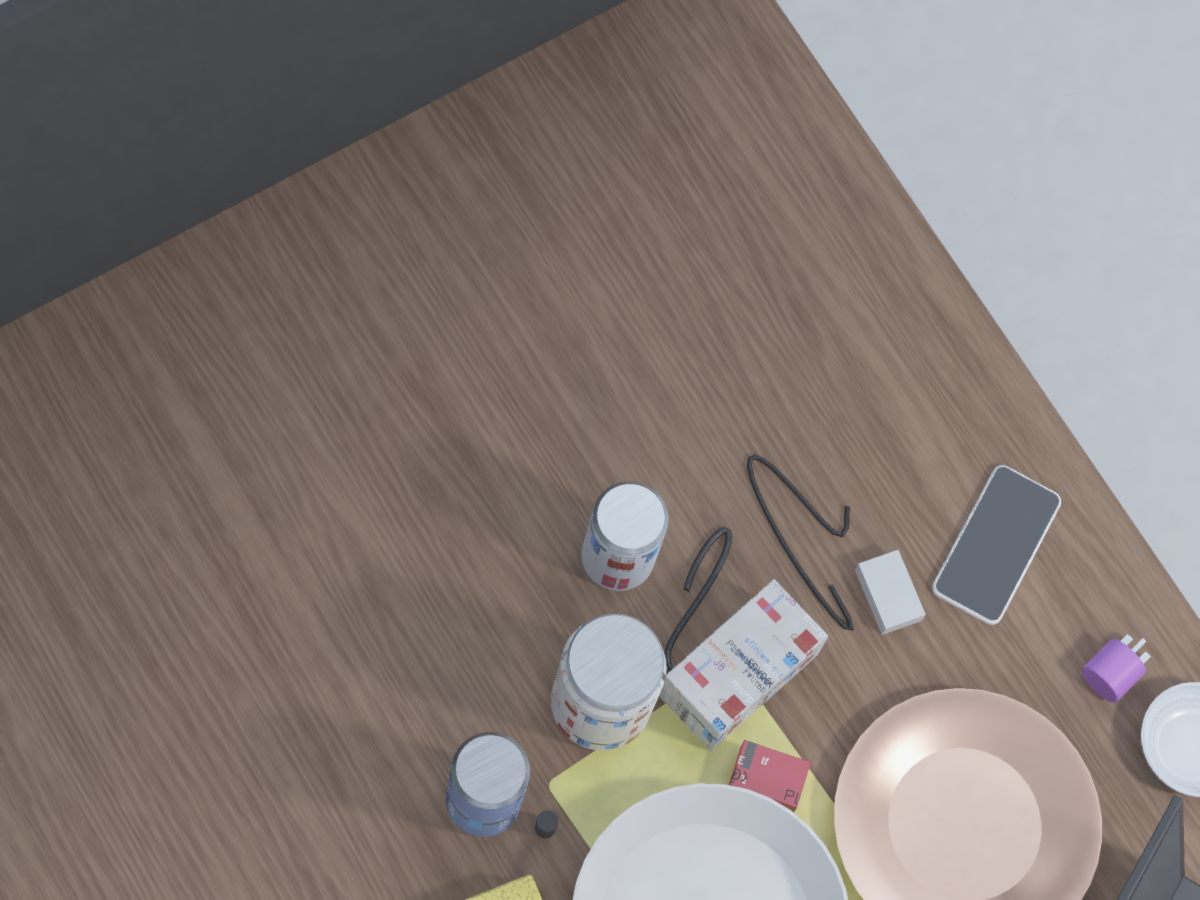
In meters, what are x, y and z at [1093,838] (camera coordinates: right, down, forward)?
(0.433, 0.341, 2.723)

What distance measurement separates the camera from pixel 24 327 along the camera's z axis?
2808mm

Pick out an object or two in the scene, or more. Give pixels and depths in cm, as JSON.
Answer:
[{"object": "plate", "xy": [967, 804], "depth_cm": 273.8}, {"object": "charger", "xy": [1115, 668], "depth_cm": 275.5}]

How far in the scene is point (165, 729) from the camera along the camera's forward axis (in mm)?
2701

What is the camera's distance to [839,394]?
9.371 ft

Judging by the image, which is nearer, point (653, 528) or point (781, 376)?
point (653, 528)

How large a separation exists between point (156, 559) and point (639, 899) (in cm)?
52.1

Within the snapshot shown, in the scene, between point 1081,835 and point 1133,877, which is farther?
point 1081,835

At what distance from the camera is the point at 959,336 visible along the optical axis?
288.5 cm

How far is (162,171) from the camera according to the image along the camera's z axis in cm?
270.3

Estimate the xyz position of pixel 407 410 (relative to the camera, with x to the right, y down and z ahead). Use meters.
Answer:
(-0.174, -0.036, 2.815)

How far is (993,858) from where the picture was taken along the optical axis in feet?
8.94

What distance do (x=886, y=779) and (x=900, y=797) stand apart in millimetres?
20

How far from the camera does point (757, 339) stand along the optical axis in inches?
112.86

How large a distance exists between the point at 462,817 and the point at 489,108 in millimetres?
689

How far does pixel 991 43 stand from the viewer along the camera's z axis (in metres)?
3.67

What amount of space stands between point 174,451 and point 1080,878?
0.89 meters

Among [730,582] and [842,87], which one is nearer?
[730,582]
